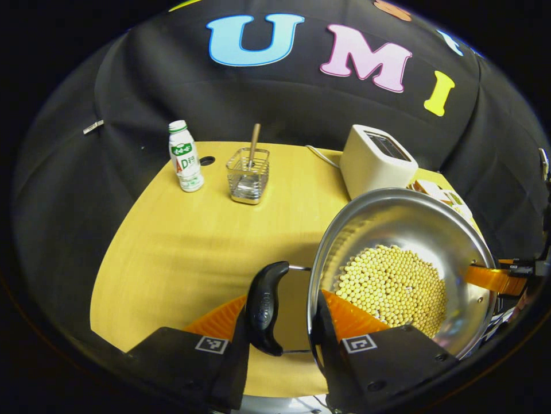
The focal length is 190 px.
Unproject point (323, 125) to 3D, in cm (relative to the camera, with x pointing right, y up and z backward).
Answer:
(19.3, 37.8, -66.0)

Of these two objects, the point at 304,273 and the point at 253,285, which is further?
the point at 304,273

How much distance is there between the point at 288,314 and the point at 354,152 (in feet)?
1.49

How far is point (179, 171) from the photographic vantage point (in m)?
0.39

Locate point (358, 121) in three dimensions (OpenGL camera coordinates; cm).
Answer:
(33.7, 40.6, -62.7)

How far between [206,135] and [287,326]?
0.77 meters

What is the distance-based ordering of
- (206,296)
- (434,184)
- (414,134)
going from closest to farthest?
(206,296) → (434,184) → (414,134)

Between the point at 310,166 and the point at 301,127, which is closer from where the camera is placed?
the point at 310,166

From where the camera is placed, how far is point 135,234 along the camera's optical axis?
1.066 feet

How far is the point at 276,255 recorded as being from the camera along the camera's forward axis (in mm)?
338

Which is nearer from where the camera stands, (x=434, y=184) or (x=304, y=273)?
(x=304, y=273)

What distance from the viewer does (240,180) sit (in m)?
0.38

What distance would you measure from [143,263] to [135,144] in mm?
677

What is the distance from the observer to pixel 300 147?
66.2 cm

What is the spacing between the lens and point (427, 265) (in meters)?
0.19

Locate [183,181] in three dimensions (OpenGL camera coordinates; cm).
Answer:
(-22.9, 7.1, -41.3)

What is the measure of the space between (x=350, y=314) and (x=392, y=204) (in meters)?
0.16

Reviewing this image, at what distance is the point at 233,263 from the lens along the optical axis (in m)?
0.32

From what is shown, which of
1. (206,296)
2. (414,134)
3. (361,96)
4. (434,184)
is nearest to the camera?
(206,296)

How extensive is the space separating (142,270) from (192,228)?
0.15m

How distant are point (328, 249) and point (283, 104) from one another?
0.67 meters

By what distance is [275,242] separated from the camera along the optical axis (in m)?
0.36

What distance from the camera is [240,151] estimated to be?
415 millimetres
